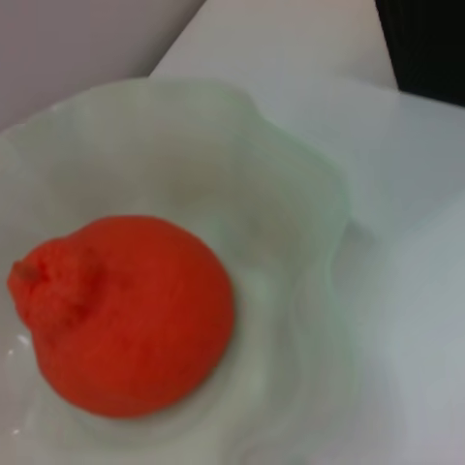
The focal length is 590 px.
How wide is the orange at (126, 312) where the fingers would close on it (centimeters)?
7.9

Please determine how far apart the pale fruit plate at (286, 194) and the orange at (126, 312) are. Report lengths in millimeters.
78

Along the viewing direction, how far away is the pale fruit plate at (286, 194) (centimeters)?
24.0

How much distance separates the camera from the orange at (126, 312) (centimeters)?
21.3

